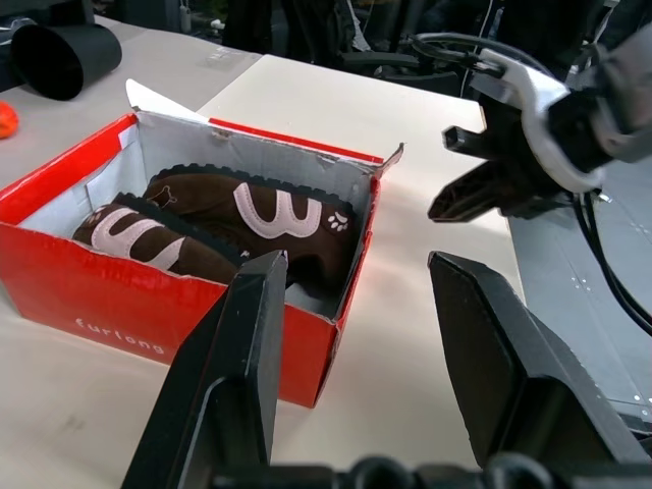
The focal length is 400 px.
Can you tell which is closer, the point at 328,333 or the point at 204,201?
the point at 328,333

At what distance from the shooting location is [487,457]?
70 millimetres

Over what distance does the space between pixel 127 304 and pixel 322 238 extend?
0.12m

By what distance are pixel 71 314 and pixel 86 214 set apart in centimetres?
7.3

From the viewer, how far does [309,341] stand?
7.39 inches

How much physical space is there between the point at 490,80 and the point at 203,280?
209mm

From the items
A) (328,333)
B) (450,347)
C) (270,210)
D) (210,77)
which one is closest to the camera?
(450,347)

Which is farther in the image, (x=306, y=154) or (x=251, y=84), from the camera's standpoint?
(x=251, y=84)

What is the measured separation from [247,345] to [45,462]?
19.4 centimetres

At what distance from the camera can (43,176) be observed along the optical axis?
227mm

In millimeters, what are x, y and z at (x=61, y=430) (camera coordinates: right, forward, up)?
(-132, 200, -94)

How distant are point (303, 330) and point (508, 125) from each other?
17.9 cm

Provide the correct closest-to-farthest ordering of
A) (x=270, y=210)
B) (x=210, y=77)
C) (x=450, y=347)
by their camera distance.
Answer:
(x=450, y=347), (x=270, y=210), (x=210, y=77)

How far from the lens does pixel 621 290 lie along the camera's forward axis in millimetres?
282

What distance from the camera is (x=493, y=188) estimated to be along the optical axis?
0.27 m

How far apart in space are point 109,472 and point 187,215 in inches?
5.79

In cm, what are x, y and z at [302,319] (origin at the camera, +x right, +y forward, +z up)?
(-1.0, 17.9, -3.3)

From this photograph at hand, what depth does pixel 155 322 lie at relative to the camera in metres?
0.21

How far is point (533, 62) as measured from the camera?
0.26 m

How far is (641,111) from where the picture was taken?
0.623 feet

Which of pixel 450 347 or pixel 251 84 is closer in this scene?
pixel 450 347

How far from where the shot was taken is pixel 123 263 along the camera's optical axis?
187mm

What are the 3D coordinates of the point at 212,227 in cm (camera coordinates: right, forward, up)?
(-7.2, 25.9, 1.1)
